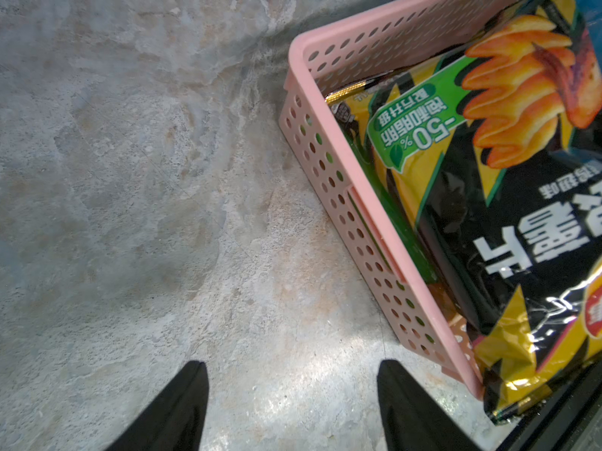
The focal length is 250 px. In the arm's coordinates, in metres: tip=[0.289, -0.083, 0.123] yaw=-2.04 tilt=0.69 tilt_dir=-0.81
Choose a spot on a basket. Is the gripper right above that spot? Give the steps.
Basket: pixel (388, 38)
Where the gripper would land: (254, 320)
Offset right in the image ≈ 0.102 m
Offset up in the image ≈ 0.219 m
Image right, in the arm's axes = (cos(yaw), sin(yaw)) = (cos(-2.04), sin(-2.04)) = (-0.452, -0.892)
Image up, in the arm's axes = (-sin(yaw), cos(yaw)) = (0.892, -0.452)
Move = offset right × image right + offset up × image up = 0.102 × (-0.452, -0.892) + 0.219 × (0.892, -0.452) = (0.149, -0.190) m
Goal = tip + move = (0.289, -0.083) + (0.149, -0.190) = (0.438, -0.273) m
Distance to move = √(0.149² + (-0.190)²) = 0.241 m
Lined up (within 0.02 m)? 0.241 ≥ 0.02, so no
